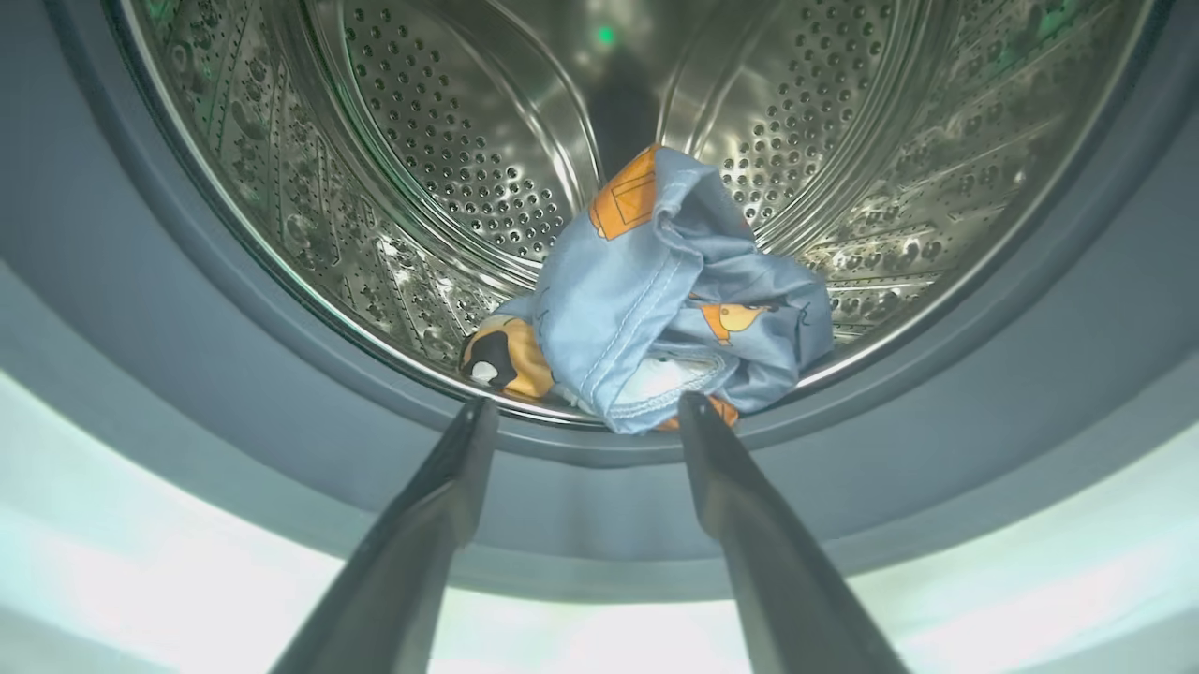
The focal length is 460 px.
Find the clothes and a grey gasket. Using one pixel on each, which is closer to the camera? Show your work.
Clothes: at (656, 300), depth ≈ 16.6 cm
Grey gasket: at (233, 373), depth ≈ 12.3 cm
Compare the depths: 12.3 < 16.6
Closer: grey gasket
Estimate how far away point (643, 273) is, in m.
0.166
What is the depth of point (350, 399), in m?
0.153
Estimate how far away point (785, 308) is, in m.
0.178
